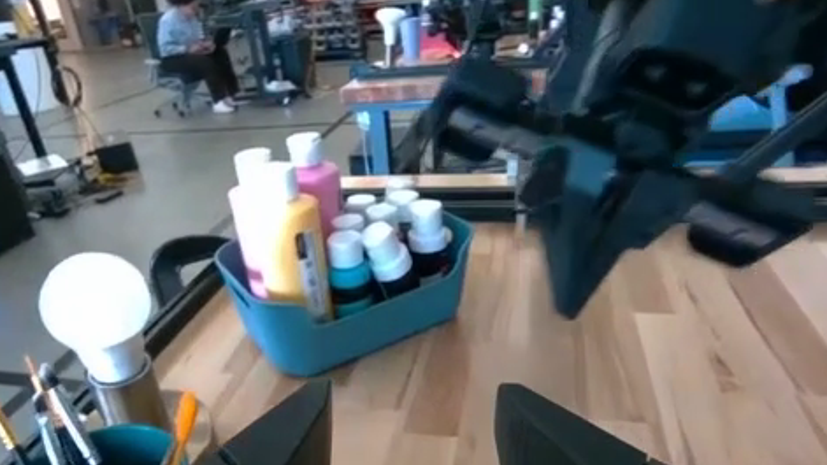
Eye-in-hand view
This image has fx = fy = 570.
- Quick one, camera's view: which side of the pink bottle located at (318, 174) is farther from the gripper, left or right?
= left
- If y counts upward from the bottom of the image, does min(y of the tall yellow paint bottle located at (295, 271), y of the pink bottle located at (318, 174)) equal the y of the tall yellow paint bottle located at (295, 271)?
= yes
